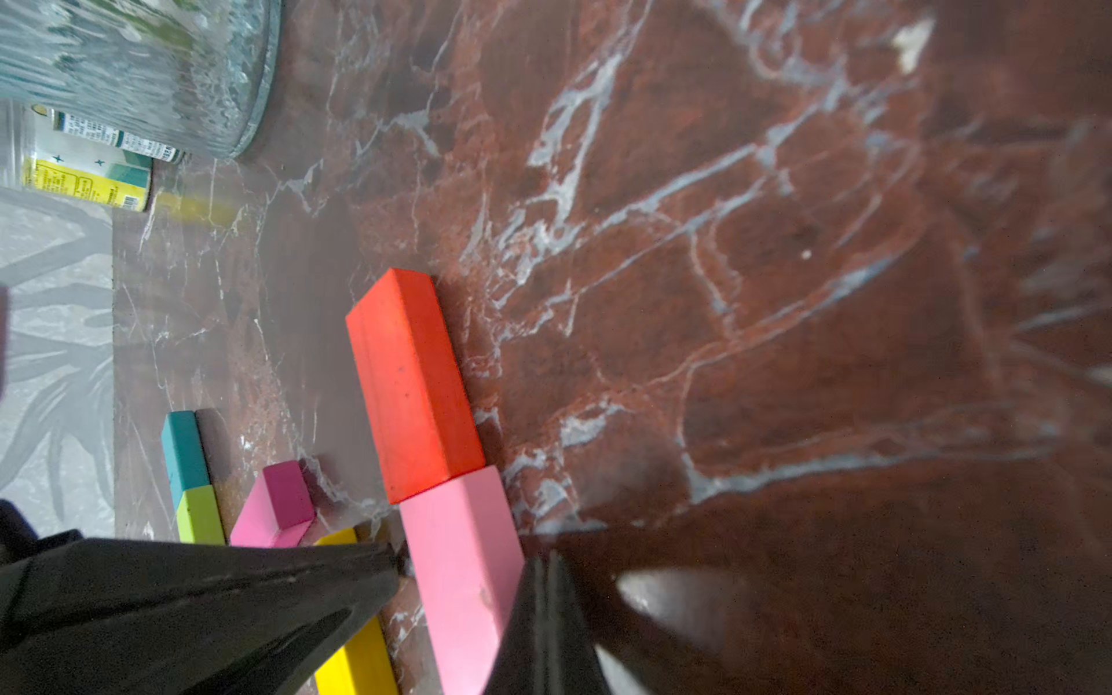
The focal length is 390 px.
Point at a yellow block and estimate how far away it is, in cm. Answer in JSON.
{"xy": [357, 672], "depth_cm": 13.3}
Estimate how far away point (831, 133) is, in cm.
6.5
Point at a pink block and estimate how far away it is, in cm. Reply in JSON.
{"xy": [465, 548], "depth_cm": 9.6}
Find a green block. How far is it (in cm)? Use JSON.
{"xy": [198, 515], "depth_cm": 24.7}
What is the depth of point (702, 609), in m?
0.08
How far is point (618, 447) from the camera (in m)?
0.09
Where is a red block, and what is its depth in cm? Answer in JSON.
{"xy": [419, 409], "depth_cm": 10.7}
